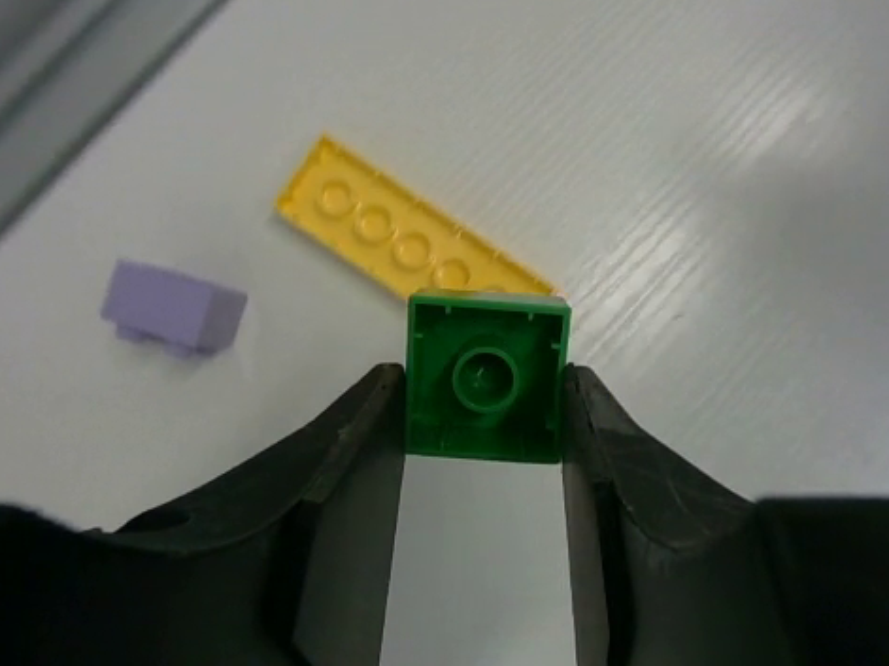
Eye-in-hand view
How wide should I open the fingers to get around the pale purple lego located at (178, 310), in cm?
Approximately 2.2 cm
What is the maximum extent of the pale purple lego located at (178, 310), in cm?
Approximately 4.0 cm
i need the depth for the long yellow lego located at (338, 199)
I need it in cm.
Approximately 24.9 cm
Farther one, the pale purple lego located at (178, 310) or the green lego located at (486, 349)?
The pale purple lego
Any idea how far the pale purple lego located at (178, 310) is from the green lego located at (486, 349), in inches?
Approximately 4.9 in
